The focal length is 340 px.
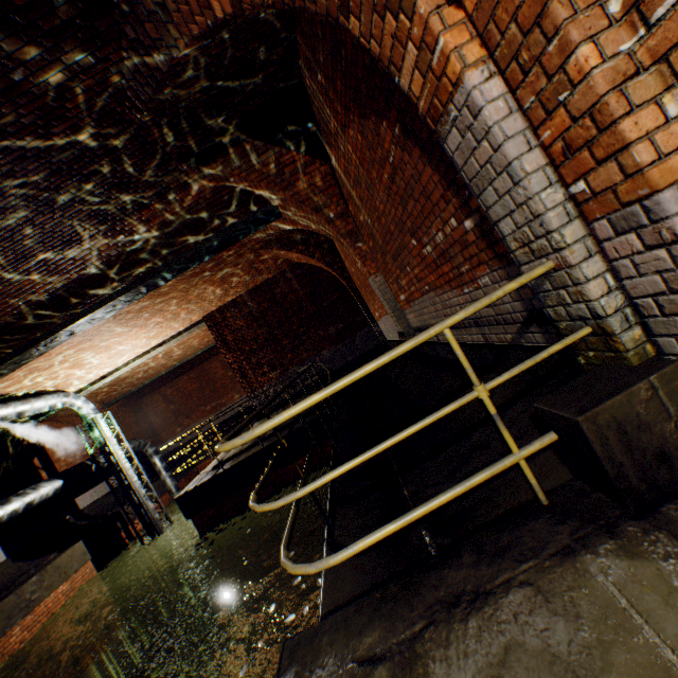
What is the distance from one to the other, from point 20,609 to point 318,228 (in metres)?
12.2

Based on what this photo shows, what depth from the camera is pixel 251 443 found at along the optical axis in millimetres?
10102

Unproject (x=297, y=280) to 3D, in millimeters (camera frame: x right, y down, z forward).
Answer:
(-1406, -1976, 11391)

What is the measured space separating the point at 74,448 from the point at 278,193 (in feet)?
53.6

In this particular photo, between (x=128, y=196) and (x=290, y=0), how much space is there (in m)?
3.76

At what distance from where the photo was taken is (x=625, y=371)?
155cm

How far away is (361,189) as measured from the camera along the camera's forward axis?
4727 mm

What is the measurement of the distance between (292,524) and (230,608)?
1379cm

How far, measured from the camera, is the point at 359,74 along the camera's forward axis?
2953 mm

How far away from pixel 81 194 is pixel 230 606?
1437 cm

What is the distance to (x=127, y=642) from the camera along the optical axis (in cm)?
1081

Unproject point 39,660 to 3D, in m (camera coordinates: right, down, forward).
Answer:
(-7.61, 8.18, 8.62)

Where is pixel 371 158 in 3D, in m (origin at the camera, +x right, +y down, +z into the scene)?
(0.36, -2.00, 3.76)

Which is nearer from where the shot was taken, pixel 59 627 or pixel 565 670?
pixel 565 670

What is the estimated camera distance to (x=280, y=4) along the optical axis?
2277 millimetres

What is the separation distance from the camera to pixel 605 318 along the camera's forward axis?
1.55m

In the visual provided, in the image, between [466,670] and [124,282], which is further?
[124,282]

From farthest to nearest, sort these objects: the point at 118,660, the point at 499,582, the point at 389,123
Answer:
1. the point at 118,660
2. the point at 389,123
3. the point at 499,582

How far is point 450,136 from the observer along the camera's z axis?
186 centimetres

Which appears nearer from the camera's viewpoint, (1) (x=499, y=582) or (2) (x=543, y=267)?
(1) (x=499, y=582)

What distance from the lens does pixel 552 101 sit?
52.3 inches

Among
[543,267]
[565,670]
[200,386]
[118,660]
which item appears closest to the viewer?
[565,670]

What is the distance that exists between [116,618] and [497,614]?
48.0 feet
